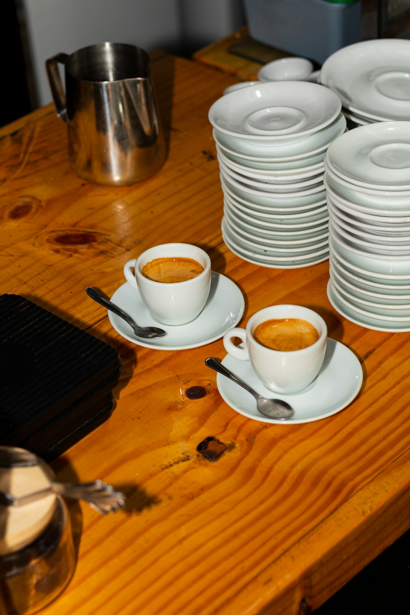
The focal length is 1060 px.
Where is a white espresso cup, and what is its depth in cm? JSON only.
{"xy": [276, 360], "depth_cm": 81.7}
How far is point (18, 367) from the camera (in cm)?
82.6
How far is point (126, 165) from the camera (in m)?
1.117
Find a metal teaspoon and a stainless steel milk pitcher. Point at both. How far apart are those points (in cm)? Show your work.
Metal teaspoon: at (261, 402), depth: about 84.3 cm
Stainless steel milk pitcher: at (108, 112), depth: about 107.6 cm
Difference in the image plane: about 30.7 cm
Depth difference = 107.6 - 84.3 = 23.3 cm
Total distance = sqrt(difference in the image plane^2 + depth difference^2) = sqrt(30.7^2 + 23.3^2) = 38.5 cm
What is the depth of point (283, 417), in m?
0.831
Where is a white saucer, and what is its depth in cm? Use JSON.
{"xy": [305, 400], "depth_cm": 84.5}
